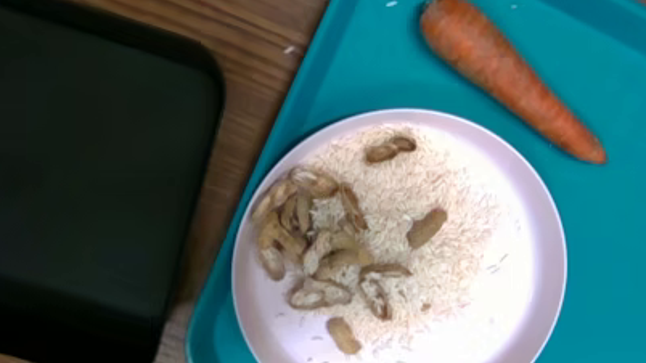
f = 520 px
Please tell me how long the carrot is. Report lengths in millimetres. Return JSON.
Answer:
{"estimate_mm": 123}
